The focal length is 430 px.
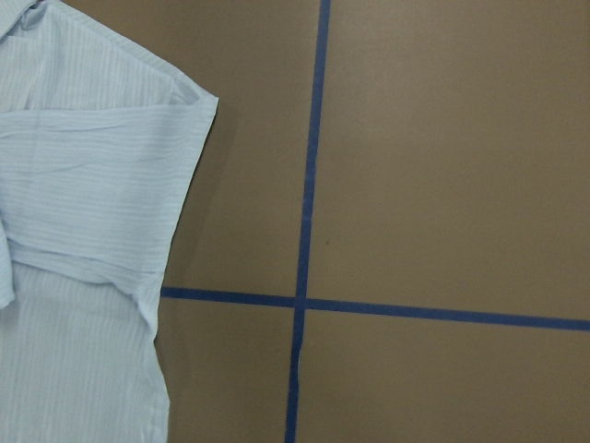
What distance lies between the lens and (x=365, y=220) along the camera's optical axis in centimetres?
39.3

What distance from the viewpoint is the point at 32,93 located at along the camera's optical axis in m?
0.40

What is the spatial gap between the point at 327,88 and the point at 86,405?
0.36 meters

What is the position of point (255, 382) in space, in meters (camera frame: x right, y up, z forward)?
(-0.036, -0.146, 0.383)

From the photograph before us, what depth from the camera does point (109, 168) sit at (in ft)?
1.30

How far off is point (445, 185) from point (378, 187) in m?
0.06

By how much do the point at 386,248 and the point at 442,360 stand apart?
0.365 ft

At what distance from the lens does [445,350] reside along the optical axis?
38.3cm

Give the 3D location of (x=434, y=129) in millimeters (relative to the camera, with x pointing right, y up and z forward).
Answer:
(129, 84, 398)

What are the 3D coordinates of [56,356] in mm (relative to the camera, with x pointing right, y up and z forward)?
(-217, -124, 386)

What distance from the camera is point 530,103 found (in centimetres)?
39.8

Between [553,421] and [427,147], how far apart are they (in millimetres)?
271

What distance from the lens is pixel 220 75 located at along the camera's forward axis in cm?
40.5

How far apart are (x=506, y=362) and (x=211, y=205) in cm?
30.3

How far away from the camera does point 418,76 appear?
401 millimetres

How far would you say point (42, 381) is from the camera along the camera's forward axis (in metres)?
0.39

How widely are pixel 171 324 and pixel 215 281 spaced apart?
0.182 ft

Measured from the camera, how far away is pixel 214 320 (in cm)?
38.8
